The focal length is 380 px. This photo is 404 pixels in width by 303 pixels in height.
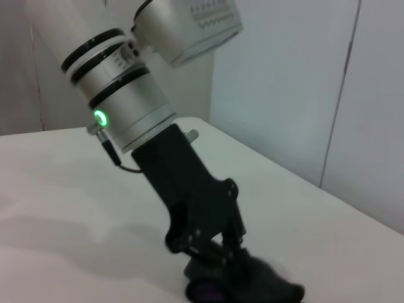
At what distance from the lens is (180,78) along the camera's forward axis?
4.479 feet

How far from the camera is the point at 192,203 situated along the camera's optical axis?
1.026 feet

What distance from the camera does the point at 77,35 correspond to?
28.6cm

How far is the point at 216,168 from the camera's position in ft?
2.148

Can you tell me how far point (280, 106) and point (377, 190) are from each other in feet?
0.780

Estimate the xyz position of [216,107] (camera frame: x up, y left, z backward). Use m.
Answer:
(0.109, -0.024, -0.918)

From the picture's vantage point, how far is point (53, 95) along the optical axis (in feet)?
6.261

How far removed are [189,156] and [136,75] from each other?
3.05 inches

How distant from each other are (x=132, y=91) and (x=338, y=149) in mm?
426

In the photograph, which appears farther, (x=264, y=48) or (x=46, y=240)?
(x=264, y=48)

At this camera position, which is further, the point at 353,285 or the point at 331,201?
the point at 331,201

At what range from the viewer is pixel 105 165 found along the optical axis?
640 mm

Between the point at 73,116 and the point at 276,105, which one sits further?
the point at 73,116

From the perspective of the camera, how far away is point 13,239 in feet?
1.460

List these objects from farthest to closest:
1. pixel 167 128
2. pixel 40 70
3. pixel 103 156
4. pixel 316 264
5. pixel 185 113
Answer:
pixel 40 70 → pixel 185 113 → pixel 103 156 → pixel 316 264 → pixel 167 128

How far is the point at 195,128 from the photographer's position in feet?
2.752

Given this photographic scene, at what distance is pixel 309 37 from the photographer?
63.8 cm

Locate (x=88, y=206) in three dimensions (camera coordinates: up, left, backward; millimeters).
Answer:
(-72, 160, -520)

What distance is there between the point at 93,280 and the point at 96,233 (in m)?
0.083

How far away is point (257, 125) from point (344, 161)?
8.73 inches

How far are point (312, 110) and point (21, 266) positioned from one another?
49.1cm

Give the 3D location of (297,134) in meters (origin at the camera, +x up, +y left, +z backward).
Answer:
(0.033, -0.166, -0.696)

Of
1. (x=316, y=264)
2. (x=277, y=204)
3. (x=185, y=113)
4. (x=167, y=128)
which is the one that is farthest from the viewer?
(x=185, y=113)
